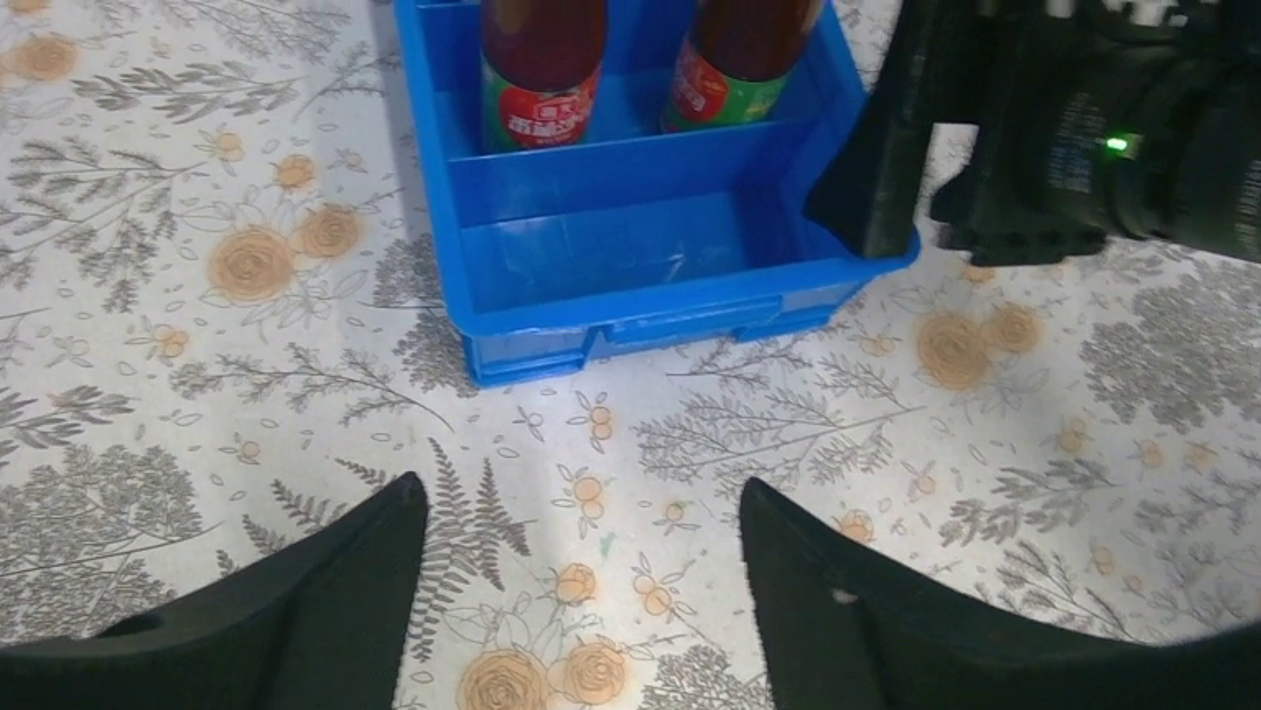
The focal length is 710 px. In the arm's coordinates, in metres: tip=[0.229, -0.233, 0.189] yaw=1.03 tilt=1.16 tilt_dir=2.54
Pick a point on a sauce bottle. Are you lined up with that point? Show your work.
Sauce bottle: pixel (542, 33)
Where the gripper would land if it went straight down: (538, 556)
Error right in the image ≈ -0.010 m
Error up in the image ≈ 0.189 m
Image right, in the arm's axes = (cos(yaw), sin(yaw)) = (cos(1.03), sin(1.03)) = (0.515, 0.857)
Image up, in the arm's axes = (-sin(yaw), cos(yaw)) = (-0.857, 0.515)
Move = error right × image right + error up × image up = -0.010 × (0.515, 0.857) + 0.189 × (-0.857, 0.515) = (-0.167, 0.089) m
Target = tip + move = (0.229, -0.233) + (-0.167, 0.089) = (0.062, -0.144) m
Length of the move = √((-0.167)² + 0.089²) = 0.189 m
Lined up (within 0.02 m)? 0.189 ≥ 0.02, so no
